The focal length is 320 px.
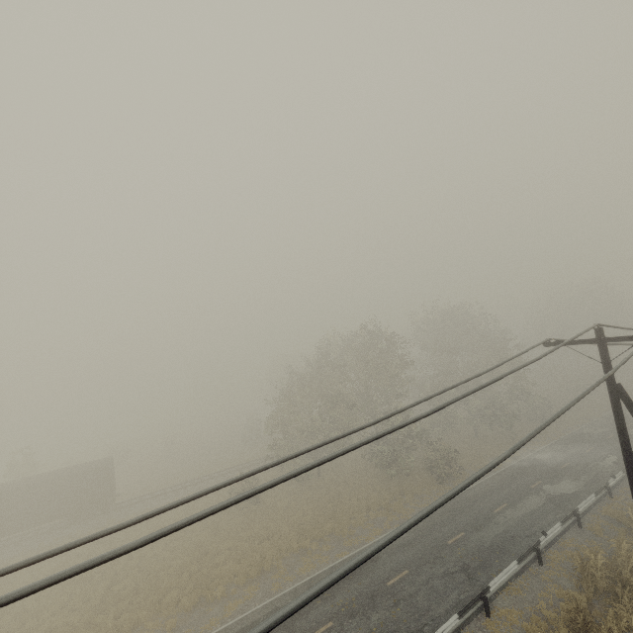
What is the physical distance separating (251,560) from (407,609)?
10.4 metres

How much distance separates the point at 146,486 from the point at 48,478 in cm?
1221

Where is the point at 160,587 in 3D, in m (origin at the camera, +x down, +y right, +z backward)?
(16.76, -9.65, -19.61)

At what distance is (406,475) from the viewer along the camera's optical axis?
28641mm

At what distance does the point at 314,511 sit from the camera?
26.6 m

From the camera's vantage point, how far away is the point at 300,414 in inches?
1286

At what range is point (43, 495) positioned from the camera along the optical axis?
91.6 ft

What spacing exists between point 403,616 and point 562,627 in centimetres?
633

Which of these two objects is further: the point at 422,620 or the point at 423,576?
the point at 423,576

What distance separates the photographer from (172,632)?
52.0ft

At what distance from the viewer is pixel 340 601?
15992 millimetres

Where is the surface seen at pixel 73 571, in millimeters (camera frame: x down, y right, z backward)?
(2067, -1970, -2568)

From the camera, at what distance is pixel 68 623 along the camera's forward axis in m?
17.5

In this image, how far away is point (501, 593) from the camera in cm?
1534

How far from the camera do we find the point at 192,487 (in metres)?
34.8

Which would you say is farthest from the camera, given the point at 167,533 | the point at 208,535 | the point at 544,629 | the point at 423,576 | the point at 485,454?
the point at 485,454

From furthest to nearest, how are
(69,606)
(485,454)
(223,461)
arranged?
(223,461), (485,454), (69,606)

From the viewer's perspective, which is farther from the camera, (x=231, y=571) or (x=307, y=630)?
(x=231, y=571)

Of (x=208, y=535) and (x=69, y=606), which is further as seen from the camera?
(x=208, y=535)
